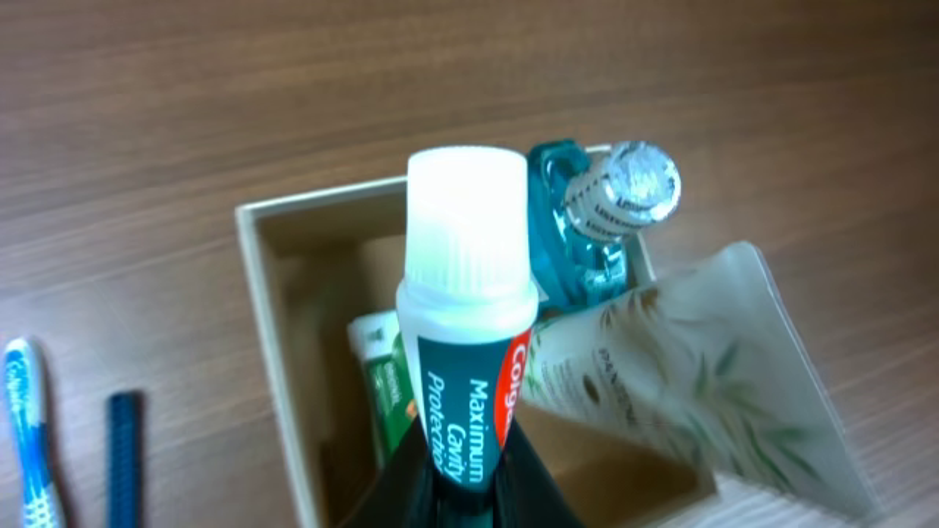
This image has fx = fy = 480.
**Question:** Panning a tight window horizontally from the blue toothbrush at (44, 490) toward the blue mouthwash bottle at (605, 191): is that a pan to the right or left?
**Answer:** right

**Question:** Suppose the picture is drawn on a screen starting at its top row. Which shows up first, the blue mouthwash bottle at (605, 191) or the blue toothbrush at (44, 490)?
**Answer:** the blue mouthwash bottle

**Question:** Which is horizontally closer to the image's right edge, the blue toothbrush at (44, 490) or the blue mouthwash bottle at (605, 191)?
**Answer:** the blue mouthwash bottle

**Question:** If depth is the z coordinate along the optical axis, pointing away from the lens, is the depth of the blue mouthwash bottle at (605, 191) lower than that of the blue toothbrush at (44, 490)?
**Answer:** yes

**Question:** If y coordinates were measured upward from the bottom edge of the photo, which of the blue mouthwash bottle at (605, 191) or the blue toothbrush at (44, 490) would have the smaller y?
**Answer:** the blue toothbrush

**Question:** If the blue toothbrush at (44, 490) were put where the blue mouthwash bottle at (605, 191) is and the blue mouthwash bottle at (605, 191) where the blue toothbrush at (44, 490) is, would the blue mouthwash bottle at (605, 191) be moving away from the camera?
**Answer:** yes

